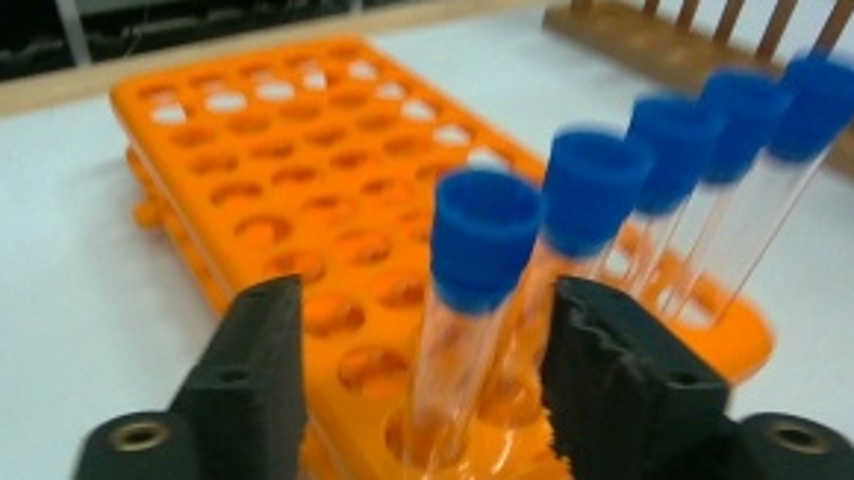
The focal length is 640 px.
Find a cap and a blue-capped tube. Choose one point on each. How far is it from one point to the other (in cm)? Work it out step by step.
Cap: pixel (672, 125), depth ~ 11.4 cm
Blue-capped tube: pixel (490, 210), depth ~ 9.7 cm
Offset across the image ~ 4.0 cm
Depth offset = 11.4 - 9.7 = 1.7 cm
Straight-line distance = sqrt(offset across the image**2 + depth offset**2) = sqrt(4.0**2 + 1.7**2) = 4.3 cm
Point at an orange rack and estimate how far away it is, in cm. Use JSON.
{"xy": [295, 139], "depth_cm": 24.2}
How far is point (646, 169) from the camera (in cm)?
10.2
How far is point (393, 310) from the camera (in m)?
0.175
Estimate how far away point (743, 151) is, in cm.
12.5
